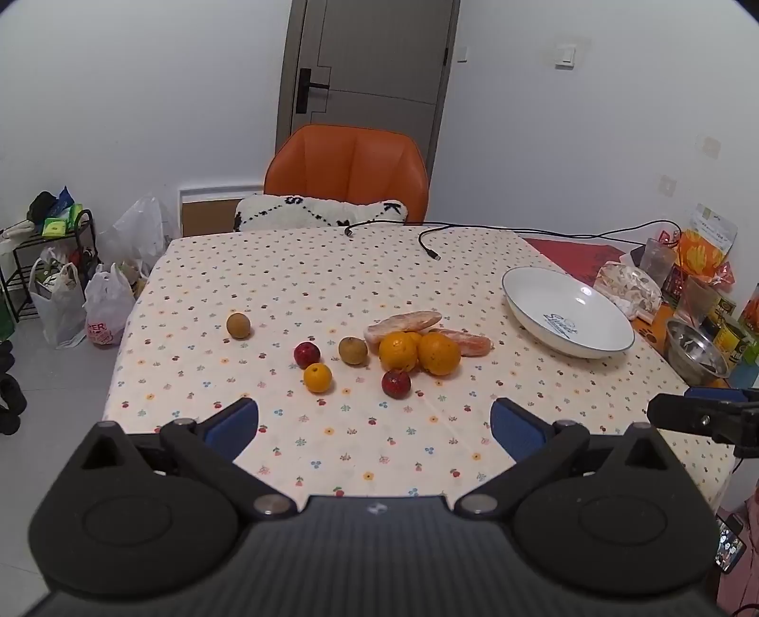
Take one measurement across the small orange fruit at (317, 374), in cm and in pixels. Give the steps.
Real span ≈ 2.6 cm
Endpoints: (317, 362), (317, 393)
Apparent span = 393 - 362 = 31 px
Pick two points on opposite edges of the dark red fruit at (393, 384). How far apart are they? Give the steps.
Real span ≈ 2.6 cm
Endpoints: (381, 384), (411, 384)
Apparent span = 411 - 381 = 30 px
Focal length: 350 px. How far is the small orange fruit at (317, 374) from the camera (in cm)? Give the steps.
Depth = focal length × real span / apparent span = 350 × 2.6 / 31 = 29.4 cm
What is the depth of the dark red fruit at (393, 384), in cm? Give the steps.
Depth = focal length × real span / apparent span = 350 × 2.6 / 30 = 30.3 cm
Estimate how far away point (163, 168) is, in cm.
137.9
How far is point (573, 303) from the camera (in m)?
0.484
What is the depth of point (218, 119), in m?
1.361
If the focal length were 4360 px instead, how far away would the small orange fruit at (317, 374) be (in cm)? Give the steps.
Depth = focal length × real span / apparent span = 4360 × 2.6 / 31 = 365.7 cm
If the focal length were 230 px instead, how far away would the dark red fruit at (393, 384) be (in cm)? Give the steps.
Depth = focal length × real span / apparent span = 230 × 2.6 / 30 = 19.9 cm
